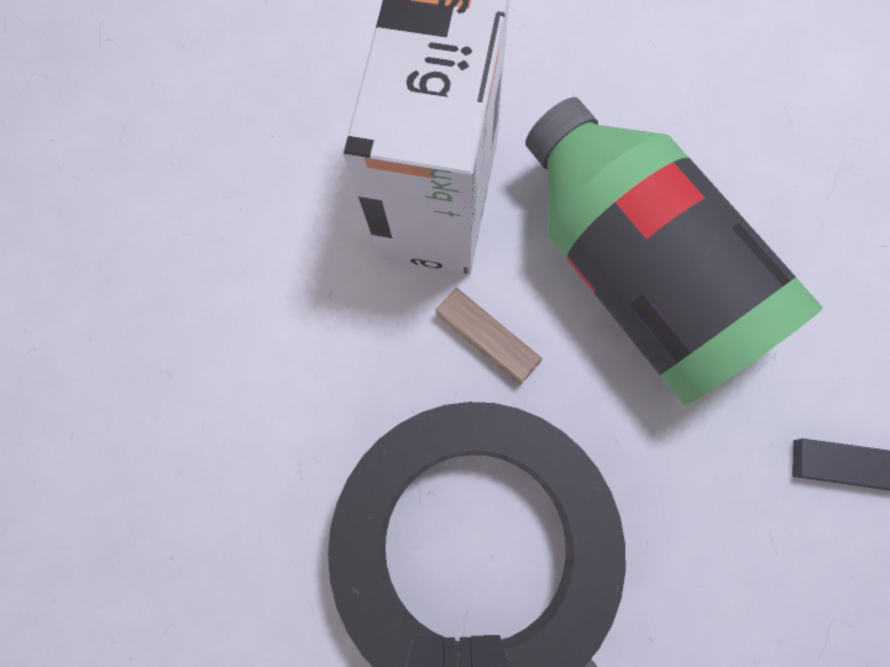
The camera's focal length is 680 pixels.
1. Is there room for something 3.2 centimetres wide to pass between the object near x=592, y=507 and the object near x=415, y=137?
Yes
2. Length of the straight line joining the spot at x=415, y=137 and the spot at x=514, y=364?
11.3 centimetres
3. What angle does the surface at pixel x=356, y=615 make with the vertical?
90°
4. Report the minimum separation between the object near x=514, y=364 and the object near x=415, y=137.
1.0 centimetres
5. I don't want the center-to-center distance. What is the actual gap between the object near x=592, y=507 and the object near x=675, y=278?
4.3 centimetres
